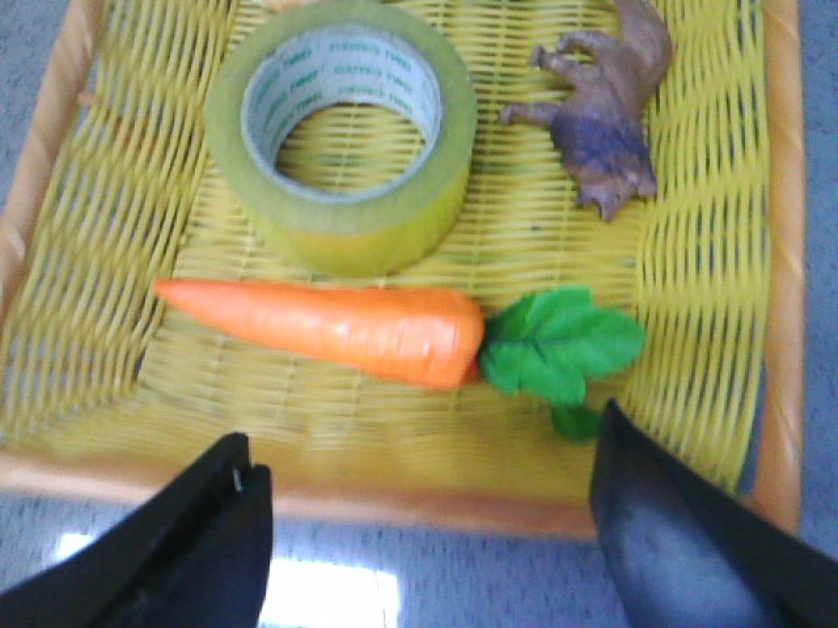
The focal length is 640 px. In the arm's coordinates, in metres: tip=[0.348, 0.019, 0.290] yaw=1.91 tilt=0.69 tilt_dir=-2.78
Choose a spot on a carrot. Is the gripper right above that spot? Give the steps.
Carrot: at (402, 334)
Where the gripper would land: (436, 496)
Error right in the image ≈ -0.012 m
Error up in the image ≈ 0.060 m
Image right, in the arm's axes = (cos(yaw), sin(yaw)) = (cos(1.91), sin(1.91)) = (-0.333, 0.943)
Image up, in the arm's axes = (-sin(yaw), cos(yaw)) = (-0.943, -0.333)
Move = error right × image right + error up × image up = -0.012 × (-0.333, 0.943) + 0.060 × (-0.943, -0.333) = (-0.053, -0.031) m
New position = tip + move = (0.348, 0.019) + (-0.053, -0.031) = (0.295, -0.012) m
Distance to move = √((-0.053)² + (-0.031)²) = 0.061 m
Lined up (within 0.02 m)? 0.061 ≥ 0.02, so no
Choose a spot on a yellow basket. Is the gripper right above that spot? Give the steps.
Yellow basket: at (121, 386)
Where the gripper would land: (436, 496)
Error right in the image ≈ -0.129 m
Error up in the image ≈ 0.048 m
Image right, in the arm's axes = (cos(yaw), sin(yaw)) = (cos(1.91), sin(1.91)) = (-0.333, 0.943)
Image up, in the arm's axes = (-sin(yaw), cos(yaw)) = (-0.943, -0.333)
Move = error right × image right + error up × image up = -0.129 × (-0.333, 0.943) + 0.048 × (-0.943, -0.333) = (-0.002, -0.138) m
New position = tip + move = (0.348, 0.019) + (-0.002, -0.138) = (0.346, -0.119) m
Distance to move = √((-0.002)² + (-0.138)²) = 0.138 m
Lined up (within 0.02 m)? 0.138 ≥ 0.02, so no
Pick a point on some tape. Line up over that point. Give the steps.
Tape: at (321, 55)
Where the gripper would land: (436, 496)
Error right in the image ≈ -0.046 m
Error up in the image ≈ 0.188 m
Image right, in the arm's axes = (cos(yaw), sin(yaw)) = (cos(1.91), sin(1.91)) = (-0.333, 0.943)
Image up, in the arm's axes = (-sin(yaw), cos(yaw)) = (-0.943, -0.333)
Move = error right × image right + error up × image up = -0.046 × (-0.333, 0.943) + 0.188 × (-0.943, -0.333) = (-0.162, -0.106) m
New position = tip + move = (0.348, 0.019) + (-0.162, -0.106) = (0.186, -0.087) m
Distance to move = √((-0.162)² + (-0.106)²) = 0.194 m
Already lined up (within 0.02 m)? 0.194 ≥ 0.02, so no
